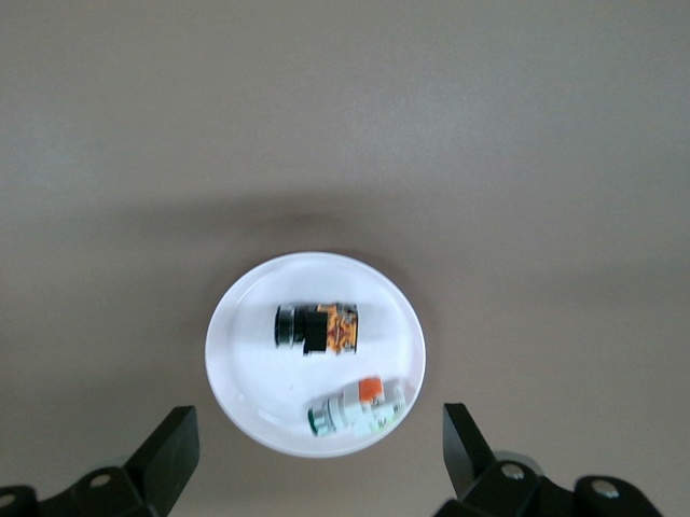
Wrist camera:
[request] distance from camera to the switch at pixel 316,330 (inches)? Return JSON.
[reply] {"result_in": 13}
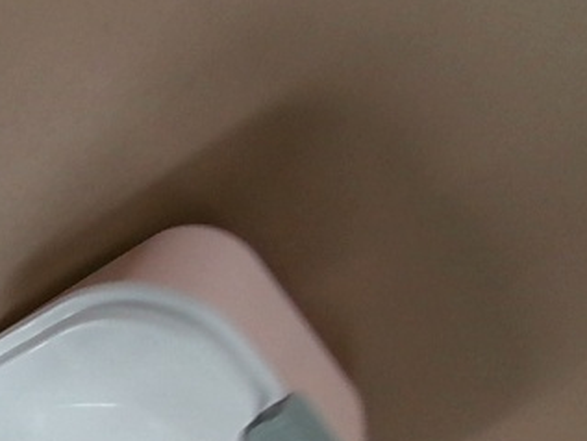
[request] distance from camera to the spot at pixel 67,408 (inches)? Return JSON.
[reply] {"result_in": 12}
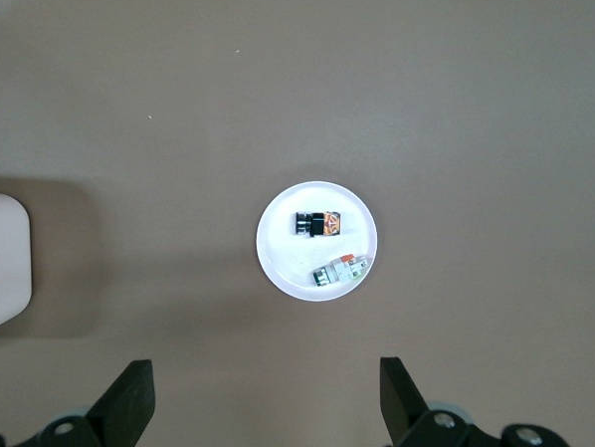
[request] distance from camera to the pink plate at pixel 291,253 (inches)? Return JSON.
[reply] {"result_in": 24}
